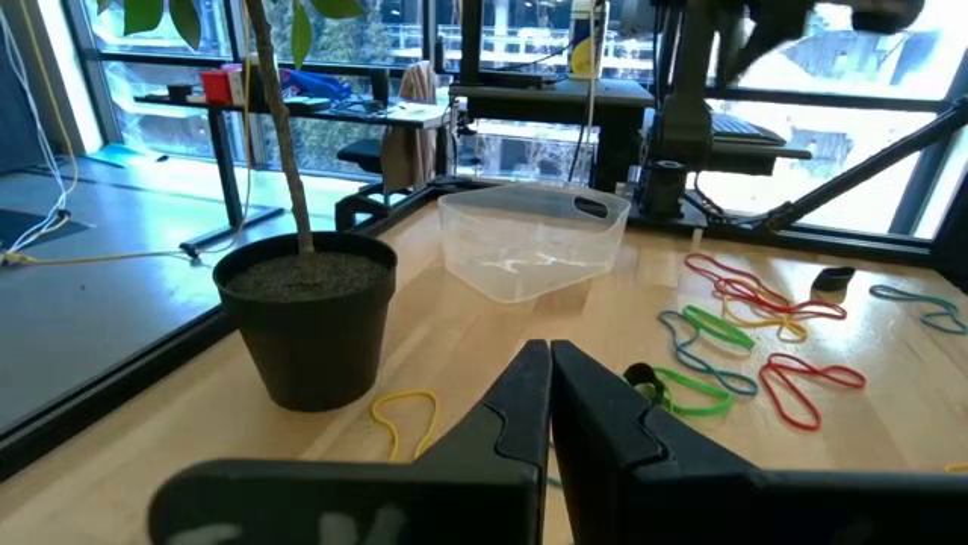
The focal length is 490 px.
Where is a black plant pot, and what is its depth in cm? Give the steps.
Location: (313, 339)
Edges: (235, 321), (384, 321)
Size in the image = 384 - 235 = 149 px
Physical size ≈ 9.4 cm
Depth = focal length * physical size / size in the image = 490 * 9.4 / 149 = 30.9 cm
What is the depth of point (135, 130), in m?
4.16
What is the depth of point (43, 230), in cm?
285.2
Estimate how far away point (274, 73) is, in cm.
28.1
